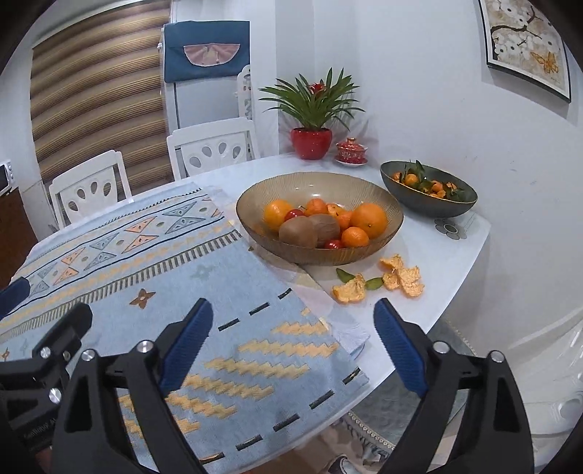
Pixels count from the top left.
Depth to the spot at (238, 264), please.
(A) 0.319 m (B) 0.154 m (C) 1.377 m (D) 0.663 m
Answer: A
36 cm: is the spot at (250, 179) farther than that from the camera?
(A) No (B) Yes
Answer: B
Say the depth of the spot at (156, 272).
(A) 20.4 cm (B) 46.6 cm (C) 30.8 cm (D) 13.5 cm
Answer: C
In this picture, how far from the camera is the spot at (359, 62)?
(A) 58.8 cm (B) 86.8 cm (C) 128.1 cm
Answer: A
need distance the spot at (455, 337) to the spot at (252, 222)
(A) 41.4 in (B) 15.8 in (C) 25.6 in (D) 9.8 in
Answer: C
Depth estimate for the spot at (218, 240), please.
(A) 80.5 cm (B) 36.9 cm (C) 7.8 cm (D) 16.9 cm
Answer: B
